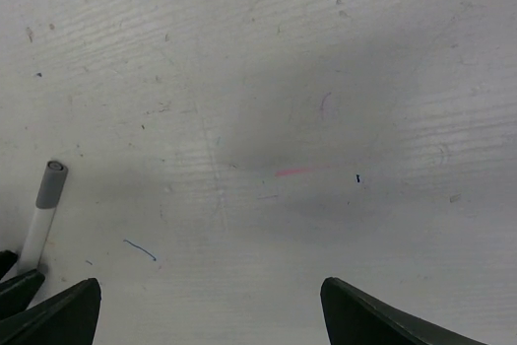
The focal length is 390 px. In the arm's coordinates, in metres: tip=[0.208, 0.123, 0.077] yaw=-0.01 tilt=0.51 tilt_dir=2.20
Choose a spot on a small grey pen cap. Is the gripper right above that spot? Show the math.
Small grey pen cap: at (55, 172)
Going straight down, the gripper lands at: (252, 202)
Error right in the image ≈ -0.119 m
Error up in the image ≈ 0.006 m
Image right, in the arm's axes = (cos(yaw), sin(yaw)) = (cos(-0.01), sin(-0.01)) = (1.000, -0.010)
Image up, in the arm's axes = (-sin(yaw), cos(yaw)) = (0.010, 1.000)
Move = error right × image right + error up × image up = -0.119 × (1.000, -0.010) + 0.006 × (0.010, 1.000) = (-0.119, 0.007) m
Goal = tip + move = (0.208, 0.123) + (-0.119, 0.007) = (0.089, 0.130) m
Length of the move = √((-0.119)² + 0.007²) = 0.119 m
Lined up (within 0.02 m)? 0.119 ≥ 0.02, so no
